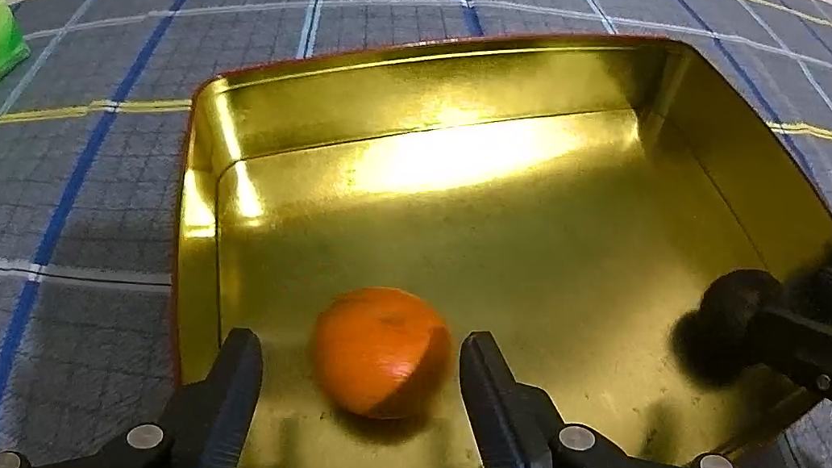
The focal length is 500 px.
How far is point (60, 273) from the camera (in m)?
0.187
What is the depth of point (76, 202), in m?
0.213
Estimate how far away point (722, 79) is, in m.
0.181
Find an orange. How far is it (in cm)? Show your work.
Pixel: (380, 344)
Edge pixels: (313, 339), (447, 365)
Apparent size = √((447 − 313)² + (365 − 339)²) = 136 px
True size ≈ 3.9 cm
Depth = focal length × true size ÷ apparent size = 500 × 3.9 ÷ 136 = 14.3 cm
